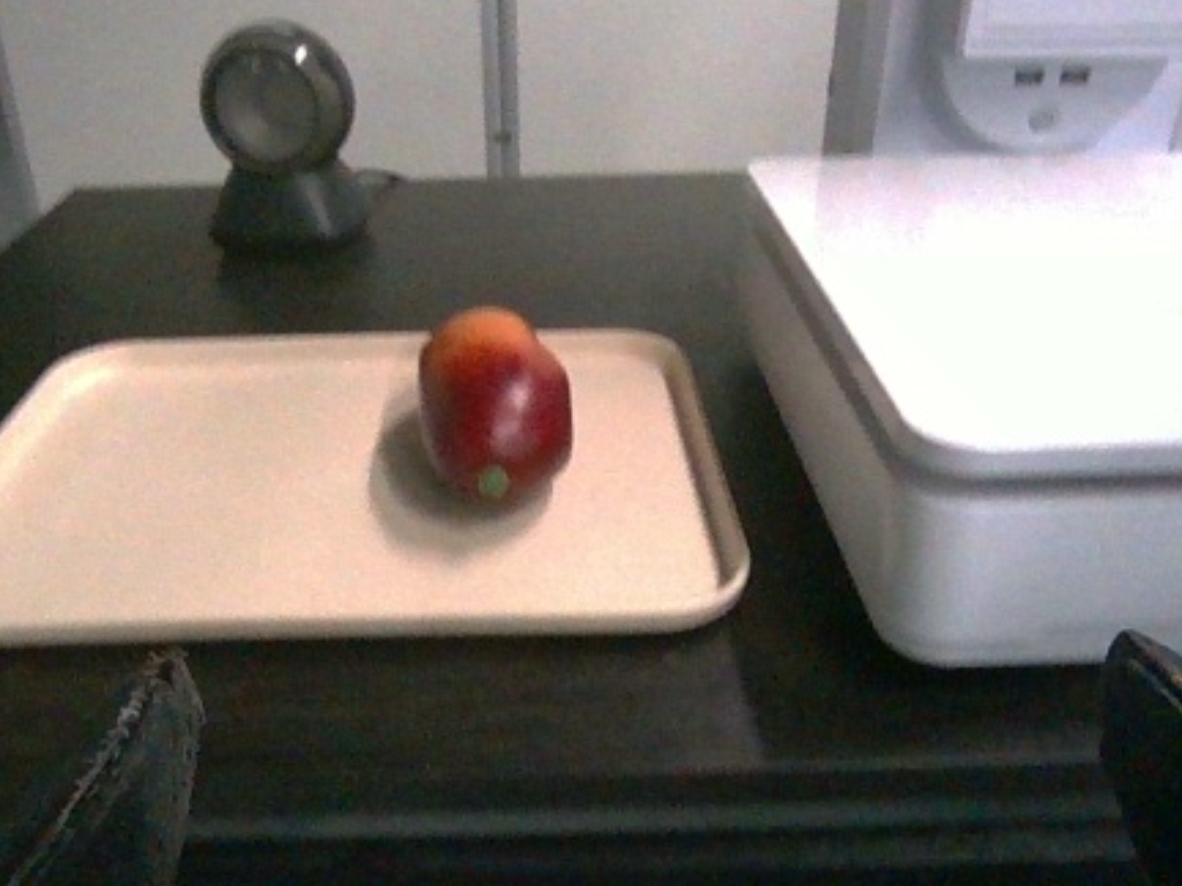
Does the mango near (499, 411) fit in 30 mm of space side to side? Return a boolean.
False
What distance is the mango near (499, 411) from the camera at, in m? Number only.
0.402
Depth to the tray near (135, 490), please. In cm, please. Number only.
44.7
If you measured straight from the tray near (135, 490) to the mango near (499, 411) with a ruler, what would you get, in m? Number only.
0.159
